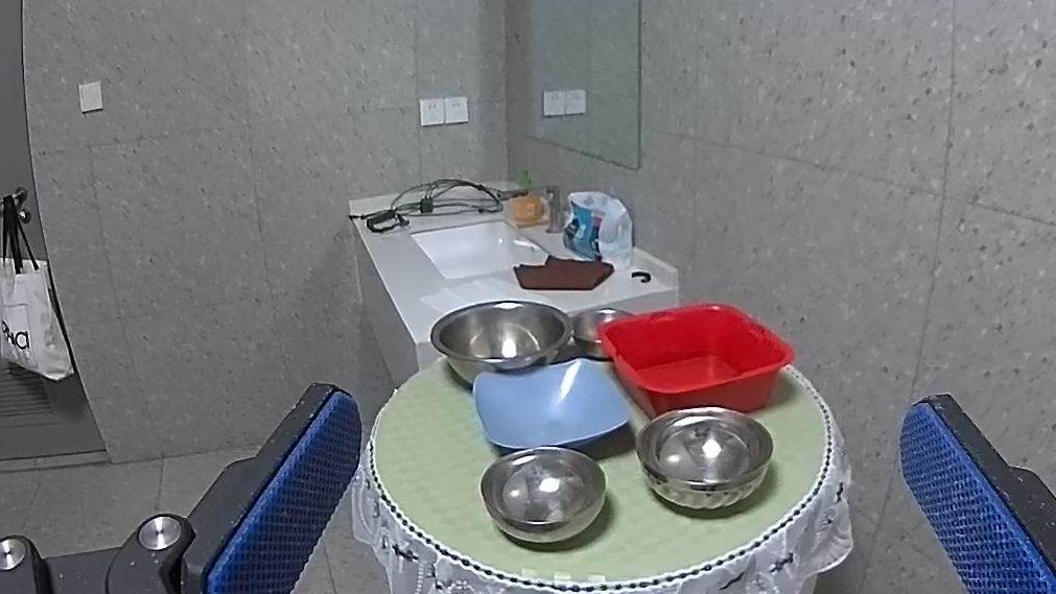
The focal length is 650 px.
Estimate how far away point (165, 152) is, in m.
1.714
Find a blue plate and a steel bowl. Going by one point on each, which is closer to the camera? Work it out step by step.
Blue plate: at (553, 404), depth ≈ 78.1 cm
Steel bowl: at (547, 494), depth ≈ 60.6 cm
Comparison: 60.6 < 78.1
Answer: steel bowl
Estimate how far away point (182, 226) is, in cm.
178.7
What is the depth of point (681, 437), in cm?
67.4
